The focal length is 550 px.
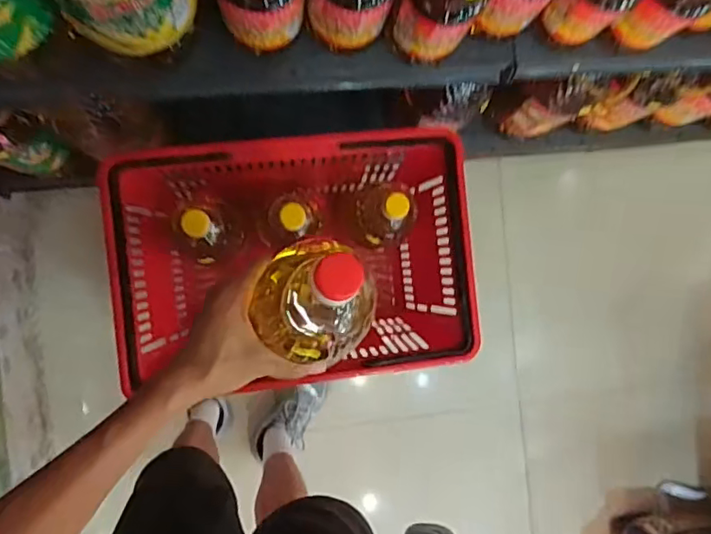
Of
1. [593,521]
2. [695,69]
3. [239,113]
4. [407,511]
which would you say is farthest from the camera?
[407,511]

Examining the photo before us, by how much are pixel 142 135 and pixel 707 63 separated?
888mm

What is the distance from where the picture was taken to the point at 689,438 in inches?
53.30

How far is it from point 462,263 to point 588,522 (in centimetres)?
95.4

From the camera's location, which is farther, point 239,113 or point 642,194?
point 642,194

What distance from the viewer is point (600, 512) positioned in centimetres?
131.8

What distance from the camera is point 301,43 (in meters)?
0.75

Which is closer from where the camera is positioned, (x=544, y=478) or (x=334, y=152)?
(x=334, y=152)

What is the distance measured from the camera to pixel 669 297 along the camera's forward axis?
142.2 cm

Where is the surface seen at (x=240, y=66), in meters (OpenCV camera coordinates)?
(-0.163, -0.284, 0.777)

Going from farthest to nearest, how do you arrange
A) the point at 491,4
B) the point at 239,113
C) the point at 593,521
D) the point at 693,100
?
the point at 593,521 > the point at 239,113 > the point at 693,100 > the point at 491,4

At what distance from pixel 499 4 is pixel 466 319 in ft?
1.31

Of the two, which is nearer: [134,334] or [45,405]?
[134,334]

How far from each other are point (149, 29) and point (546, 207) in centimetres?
106.0

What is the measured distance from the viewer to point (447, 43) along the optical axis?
69.7 cm

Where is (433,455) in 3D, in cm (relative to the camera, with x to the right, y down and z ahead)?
(20.7, 50.4, 146.5)

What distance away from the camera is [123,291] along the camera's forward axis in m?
0.69

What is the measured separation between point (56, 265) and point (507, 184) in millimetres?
1047

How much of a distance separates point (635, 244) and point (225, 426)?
3.725 ft

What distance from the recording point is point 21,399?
3.526 ft

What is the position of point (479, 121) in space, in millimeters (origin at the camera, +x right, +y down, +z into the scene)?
(259, -302, 1140)

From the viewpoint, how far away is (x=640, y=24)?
0.71 metres

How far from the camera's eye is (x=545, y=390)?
52.78 inches
